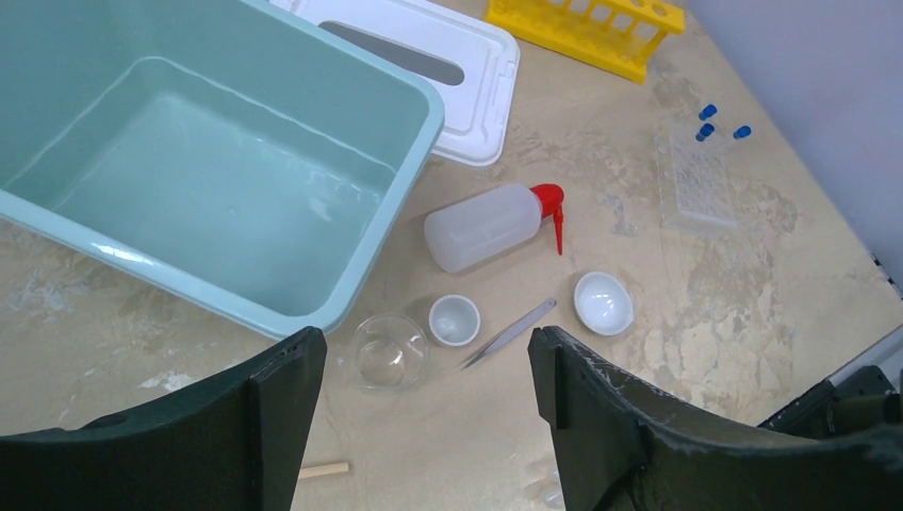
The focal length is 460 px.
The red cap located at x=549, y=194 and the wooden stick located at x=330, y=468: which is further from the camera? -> It's the red cap.
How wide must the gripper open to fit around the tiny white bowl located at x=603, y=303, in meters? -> 0.057 meters, roughly.
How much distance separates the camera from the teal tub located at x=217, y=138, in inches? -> Looks like 17.1 inches.
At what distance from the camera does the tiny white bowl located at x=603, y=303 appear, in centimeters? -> 46.3 centimeters from the camera.
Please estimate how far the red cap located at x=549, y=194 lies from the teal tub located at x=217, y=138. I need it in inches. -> Somewhere around 12.9 inches.
